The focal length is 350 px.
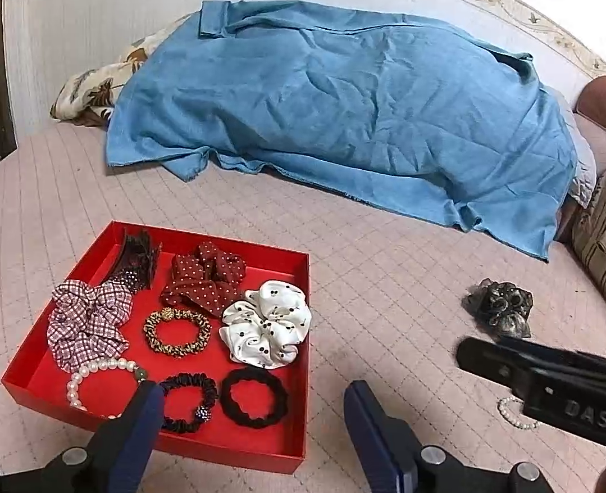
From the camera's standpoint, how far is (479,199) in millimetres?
668

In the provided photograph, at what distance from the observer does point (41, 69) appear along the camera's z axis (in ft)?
2.621

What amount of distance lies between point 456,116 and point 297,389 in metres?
0.570

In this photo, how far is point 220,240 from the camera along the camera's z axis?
37.6 centimetres

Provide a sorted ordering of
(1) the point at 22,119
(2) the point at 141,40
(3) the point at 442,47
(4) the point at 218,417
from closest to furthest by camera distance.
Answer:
1. (4) the point at 218,417
2. (3) the point at 442,47
3. (2) the point at 141,40
4. (1) the point at 22,119

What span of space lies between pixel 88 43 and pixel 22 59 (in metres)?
0.265

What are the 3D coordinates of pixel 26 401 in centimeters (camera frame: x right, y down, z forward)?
(-20.9, 11.2, 18.0)

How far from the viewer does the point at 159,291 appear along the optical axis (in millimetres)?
329

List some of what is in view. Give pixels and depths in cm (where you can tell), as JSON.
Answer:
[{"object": "blue cloth", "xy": [343, 106], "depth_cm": 58.2}, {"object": "pearl bracelet", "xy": [96, 376]}, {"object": "red tray", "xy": [244, 445]}, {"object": "grey-black scrunchie", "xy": [499, 308], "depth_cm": 39.4}, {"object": "leopard band", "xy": [177, 334]}]

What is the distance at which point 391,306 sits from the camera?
401 mm

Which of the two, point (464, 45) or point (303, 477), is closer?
point (303, 477)

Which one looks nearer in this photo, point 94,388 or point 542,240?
point 94,388

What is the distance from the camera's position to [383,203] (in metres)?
0.614

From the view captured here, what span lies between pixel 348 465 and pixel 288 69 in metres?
0.657

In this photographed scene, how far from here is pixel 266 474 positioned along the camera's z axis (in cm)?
21.1

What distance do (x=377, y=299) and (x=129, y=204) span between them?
1.206 ft

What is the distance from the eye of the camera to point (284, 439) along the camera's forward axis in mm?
235

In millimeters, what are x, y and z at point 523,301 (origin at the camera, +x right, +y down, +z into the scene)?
(310, 62, 406)
